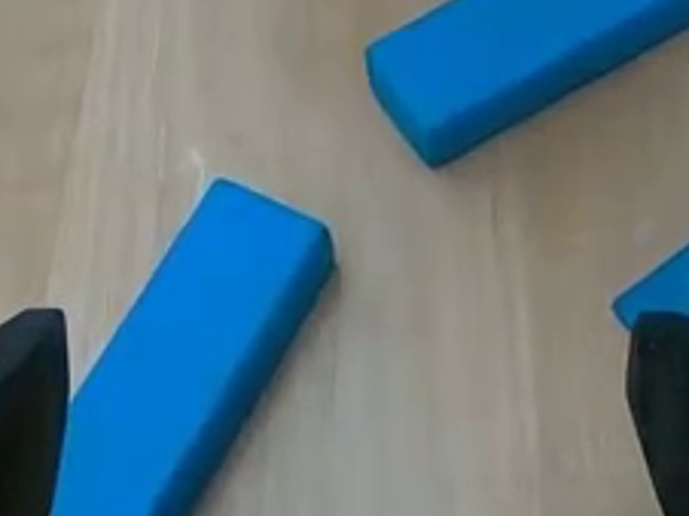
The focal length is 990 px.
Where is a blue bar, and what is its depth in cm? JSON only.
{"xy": [175, 395], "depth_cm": 16.8}
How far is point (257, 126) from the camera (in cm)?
20.7
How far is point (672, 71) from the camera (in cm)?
19.4
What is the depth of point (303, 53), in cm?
21.3
